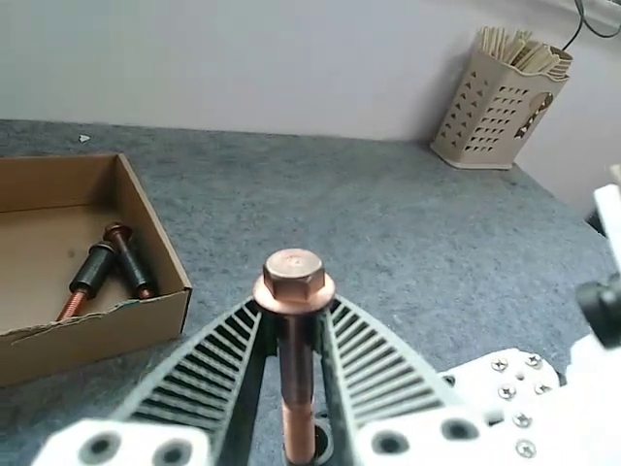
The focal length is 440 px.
From this photo, how wide is the perforated beige holder? Use a full sentence. Answer: The span of the perforated beige holder from edge to edge is 13.4 cm.
Which one is deeper in the image, the perforated beige holder or the copper bolt at (294, 288)? Use a full sentence. Answer: As for the copper bolt at (294, 288) and the perforated beige holder, the farther away is the perforated beige holder.
What's the camera depth reading for the shallow cardboard box? Use a full sentence. Answer: The depth of the shallow cardboard box is 35.0 cm.
